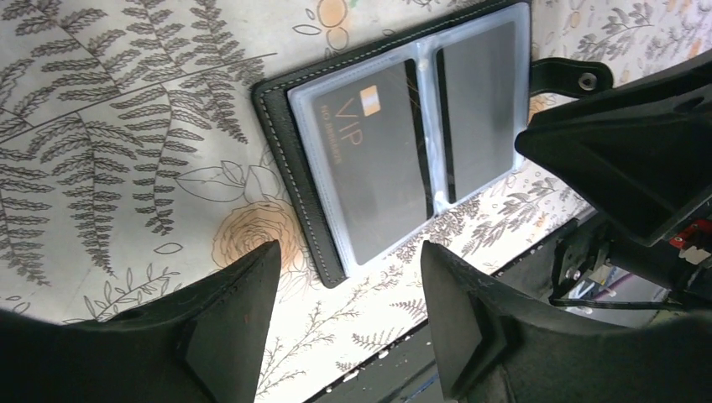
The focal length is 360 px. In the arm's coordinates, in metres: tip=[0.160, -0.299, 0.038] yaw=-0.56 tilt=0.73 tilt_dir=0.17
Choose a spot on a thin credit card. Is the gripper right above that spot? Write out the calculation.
Thin credit card: at (367, 112)
Going straight down, the gripper lands at: (328, 232)
Error right in the image ≈ 0.019 m
Error up in the image ≈ 0.052 m
Image right, in the arm's axes = (cos(yaw), sin(yaw)) = (cos(-0.56), sin(-0.56)) = (0.847, -0.531)
Image up, in the arm's axes = (-sin(yaw), cos(yaw)) = (0.531, 0.847)
Move = error right × image right + error up × image up = 0.019 × (0.847, -0.531) + 0.052 × (0.531, 0.847) = (0.044, 0.034) m
Goal = tip + move = (0.160, -0.299) + (0.044, 0.034) = (0.204, -0.265) m
Length of the move = √(0.044² + 0.034²) = 0.056 m
Lined up (within 0.02 m)? 0.056 ≥ 0.02, so no
